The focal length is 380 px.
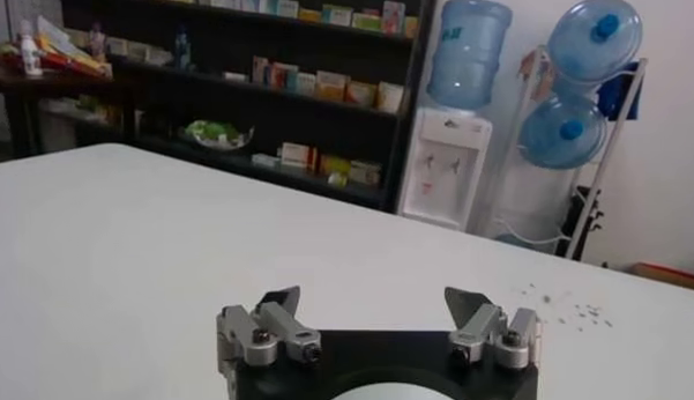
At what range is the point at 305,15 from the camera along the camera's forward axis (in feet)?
5.65

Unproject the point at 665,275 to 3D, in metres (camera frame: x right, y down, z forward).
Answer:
(1.461, 0.346, 1.697)

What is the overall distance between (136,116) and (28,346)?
6.853ft

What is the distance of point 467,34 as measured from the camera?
1394 mm

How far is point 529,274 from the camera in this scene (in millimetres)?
536

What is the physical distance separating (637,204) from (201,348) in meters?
1.99

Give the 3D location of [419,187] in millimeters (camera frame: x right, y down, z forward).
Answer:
(304, -50, 1592)

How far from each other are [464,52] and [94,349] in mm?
1454

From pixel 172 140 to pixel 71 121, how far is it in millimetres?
659

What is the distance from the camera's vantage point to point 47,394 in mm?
275

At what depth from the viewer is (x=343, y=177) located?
1811 millimetres

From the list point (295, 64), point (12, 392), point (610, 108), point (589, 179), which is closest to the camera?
point (12, 392)

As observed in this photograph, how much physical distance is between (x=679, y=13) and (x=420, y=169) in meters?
1.15

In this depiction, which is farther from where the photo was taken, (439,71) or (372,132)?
(372,132)

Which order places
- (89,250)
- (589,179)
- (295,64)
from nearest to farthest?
(89,250) < (589,179) < (295,64)

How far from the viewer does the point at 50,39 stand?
67.15 inches

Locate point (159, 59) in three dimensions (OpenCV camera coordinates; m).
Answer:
(-0.991, -0.743, 2.051)

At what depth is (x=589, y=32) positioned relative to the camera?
1.21 m

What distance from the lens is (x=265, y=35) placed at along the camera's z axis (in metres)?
1.93

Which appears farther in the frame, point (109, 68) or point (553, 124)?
point (109, 68)

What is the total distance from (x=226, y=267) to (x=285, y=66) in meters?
1.65

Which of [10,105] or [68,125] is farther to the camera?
[68,125]

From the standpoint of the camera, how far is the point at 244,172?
7.220 feet
